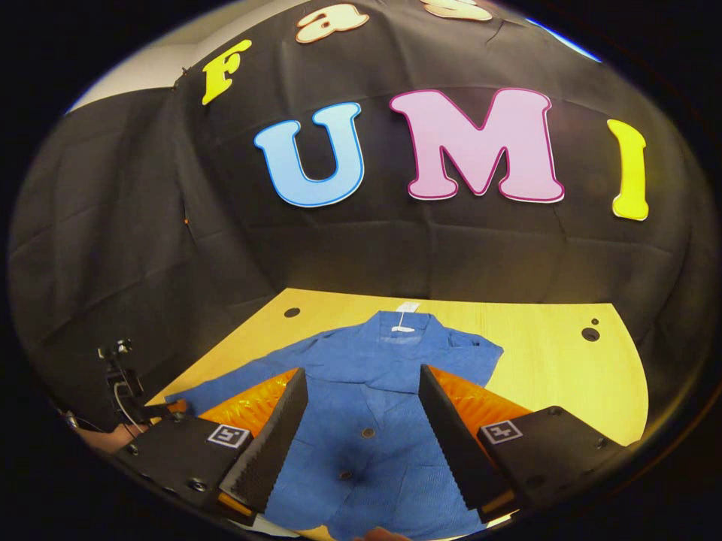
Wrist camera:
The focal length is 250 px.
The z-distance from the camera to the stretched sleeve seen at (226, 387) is 0.46 m.
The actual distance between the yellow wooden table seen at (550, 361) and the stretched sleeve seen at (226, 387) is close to 0.75 m.
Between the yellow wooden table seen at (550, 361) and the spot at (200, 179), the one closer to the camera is the yellow wooden table seen at (550, 361).
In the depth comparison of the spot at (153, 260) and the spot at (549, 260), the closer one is the spot at (549, 260).
